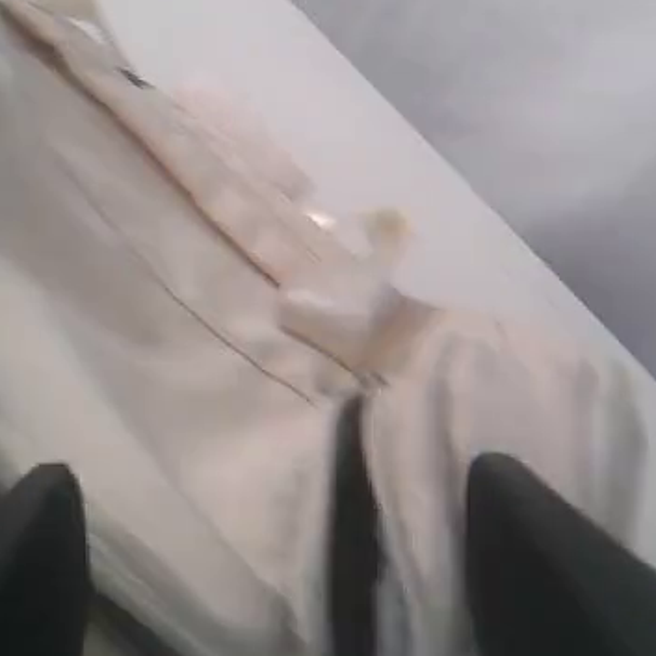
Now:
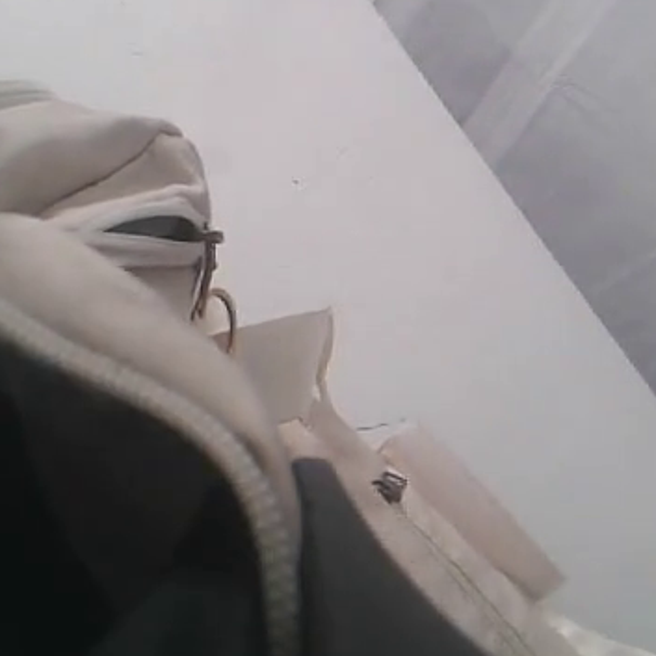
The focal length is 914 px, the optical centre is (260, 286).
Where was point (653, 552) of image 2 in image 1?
[336, 164]
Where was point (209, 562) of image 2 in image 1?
on the gripper
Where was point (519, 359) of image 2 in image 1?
[217, 31]
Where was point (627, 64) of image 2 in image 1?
out of view
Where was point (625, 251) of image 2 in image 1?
out of view
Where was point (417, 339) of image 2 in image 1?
[117, 18]
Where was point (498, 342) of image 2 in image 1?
[198, 19]
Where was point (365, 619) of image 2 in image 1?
on the gripper
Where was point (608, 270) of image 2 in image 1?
out of view
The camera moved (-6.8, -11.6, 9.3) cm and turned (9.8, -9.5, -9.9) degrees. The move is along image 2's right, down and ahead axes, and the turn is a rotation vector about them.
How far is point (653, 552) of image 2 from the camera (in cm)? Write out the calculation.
Same point in image 1: (336, 164)
Lens distortion: small
Corrected for the turn = (336, 164) rotated by (-9.8, 9.5, 9.9) degrees = (498, 348)
Shift in y = 348 - 552 = -204 px
Pixels from centre = 348 - 286 = 62 px
Depth = (focal length × move down - pixels from centre × move ahead) / shift = (914 × (-11.6) - 62 × 9.3) / (-204) = (-10602.4 - 576.6) / (-204) = -11179 / (-204) = 54.8 cm
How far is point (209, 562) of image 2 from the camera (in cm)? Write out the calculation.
Same point in image 1: it moves with the camera, so can't triangulate
Depth ≈ 9.0 cm
